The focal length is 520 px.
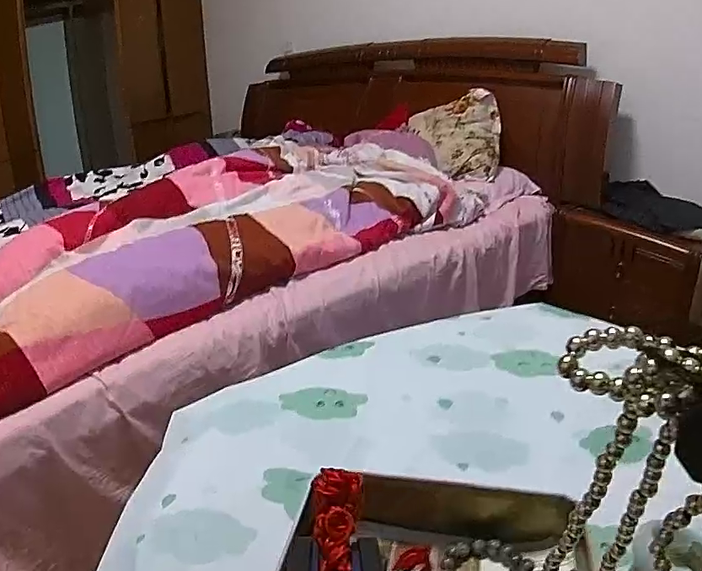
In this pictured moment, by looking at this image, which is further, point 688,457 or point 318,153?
point 318,153

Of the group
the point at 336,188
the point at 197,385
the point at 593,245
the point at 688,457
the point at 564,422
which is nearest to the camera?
the point at 688,457

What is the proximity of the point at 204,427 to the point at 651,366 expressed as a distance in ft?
1.124

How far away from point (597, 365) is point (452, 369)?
0.139 m

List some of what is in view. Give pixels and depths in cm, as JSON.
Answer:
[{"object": "table", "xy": [405, 379], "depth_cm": 42.6}]

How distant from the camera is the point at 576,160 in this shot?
1.679 metres

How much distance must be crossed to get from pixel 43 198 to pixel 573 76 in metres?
1.980

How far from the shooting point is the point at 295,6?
2703 millimetres

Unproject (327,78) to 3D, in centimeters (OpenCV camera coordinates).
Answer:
(-10.7, -107.9, 252.2)

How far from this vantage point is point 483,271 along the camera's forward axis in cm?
140.9

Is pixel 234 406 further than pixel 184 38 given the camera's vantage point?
No

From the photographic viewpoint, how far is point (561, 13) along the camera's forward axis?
1738 mm

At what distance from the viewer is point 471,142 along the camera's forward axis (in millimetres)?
1784

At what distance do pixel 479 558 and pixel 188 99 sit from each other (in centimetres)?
365.1

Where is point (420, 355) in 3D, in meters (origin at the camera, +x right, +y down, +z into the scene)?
(0.063, 0.062, 0.459)

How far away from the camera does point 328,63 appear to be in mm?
2519

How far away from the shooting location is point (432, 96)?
203.4 centimetres

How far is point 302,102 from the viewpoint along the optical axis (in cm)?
258.6
